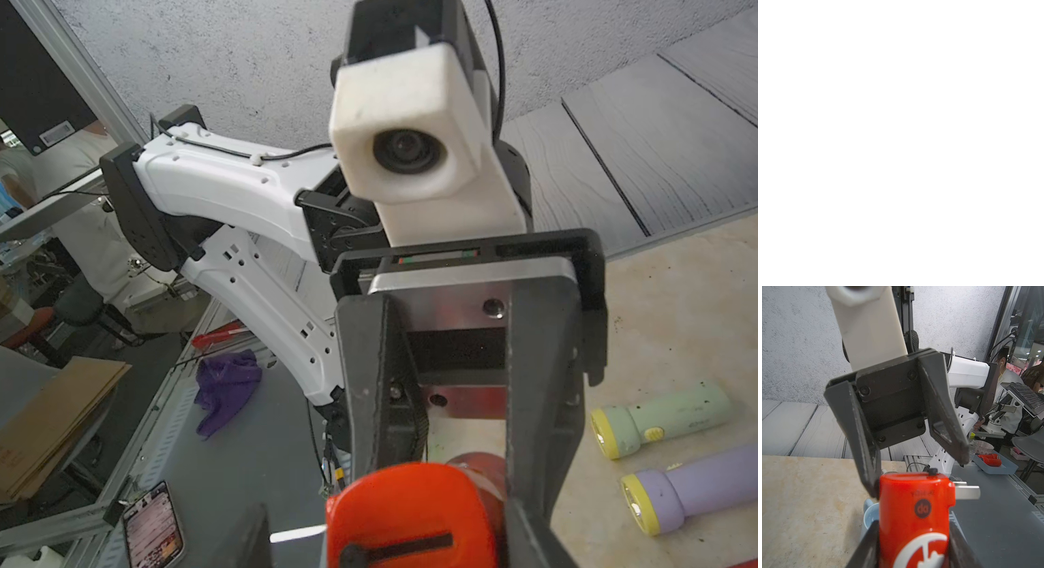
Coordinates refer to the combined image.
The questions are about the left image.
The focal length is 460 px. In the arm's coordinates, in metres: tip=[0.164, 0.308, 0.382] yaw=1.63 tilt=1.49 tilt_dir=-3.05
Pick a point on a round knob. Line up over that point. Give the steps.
Round knob: at (355, 561)
Spot straight below the gripper: (392, 511)
Gap right in the picture: about -0.009 m
Gap up in the picture: about -0.005 m
Picture right, in the arm's axes = (cos(yaw), sin(yaw)) = (cos(1.63), sin(1.63)) = (-0.059, 0.998)
Picture up, in the arm's axes = (-sin(yaw), cos(yaw)) = (-0.998, -0.059)
Move = gap right * picture right + gap up * picture up = -0.009 * (-0.059, 0.998) + (-0.005) * (-0.998, -0.059) = (0.006, -0.009) m
New position = tip + move = (0.164, 0.308) + (0.006, -0.009) = (0.170, 0.299) m
Length of the move = sqrt(0.006^2 + (-0.009)^2) = 0.011 m
Lined up before moving (within 0.02 m)? 0.011 < 0.02, so yes
